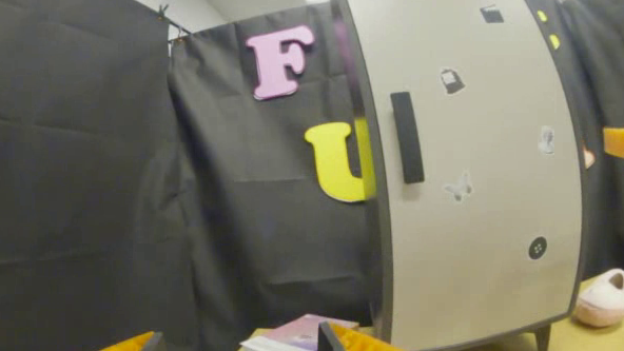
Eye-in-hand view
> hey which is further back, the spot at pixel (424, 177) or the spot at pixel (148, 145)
the spot at pixel (148, 145)
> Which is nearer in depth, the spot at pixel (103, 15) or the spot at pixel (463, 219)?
the spot at pixel (463, 219)
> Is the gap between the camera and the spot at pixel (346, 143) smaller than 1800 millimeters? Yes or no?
yes
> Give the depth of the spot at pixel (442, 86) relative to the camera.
517 millimeters
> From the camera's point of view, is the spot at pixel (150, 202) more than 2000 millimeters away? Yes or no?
no
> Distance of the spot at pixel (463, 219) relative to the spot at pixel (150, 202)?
971 millimeters
